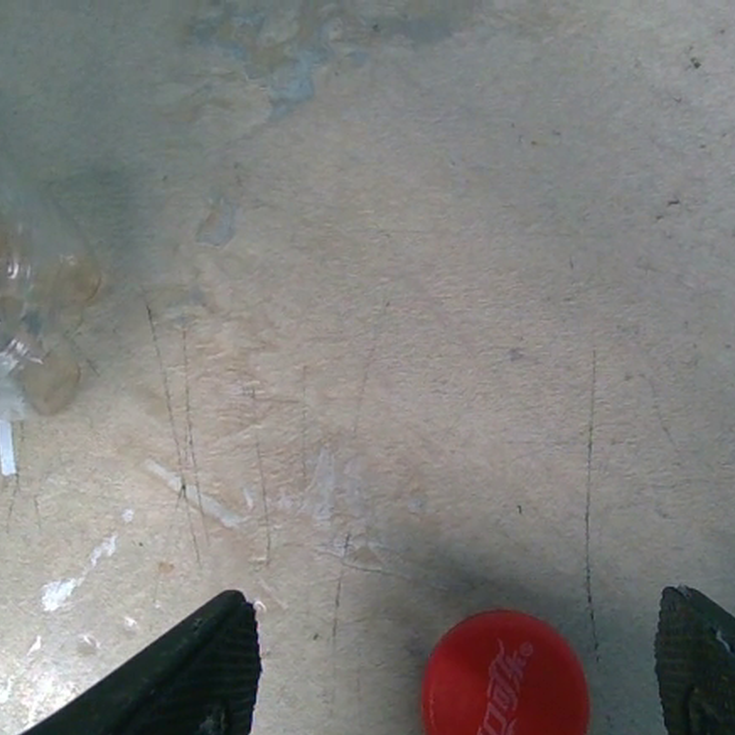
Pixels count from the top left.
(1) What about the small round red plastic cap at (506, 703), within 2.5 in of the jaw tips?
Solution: yes
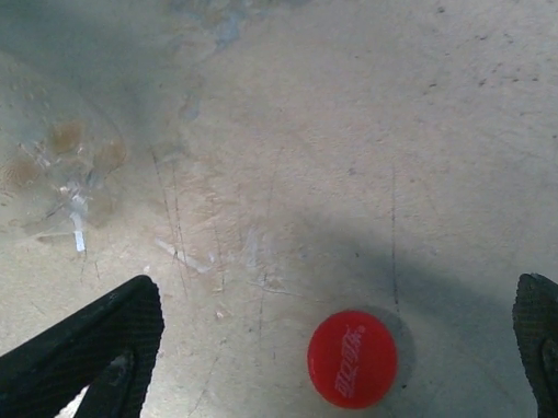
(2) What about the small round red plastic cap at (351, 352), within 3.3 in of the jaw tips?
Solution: yes
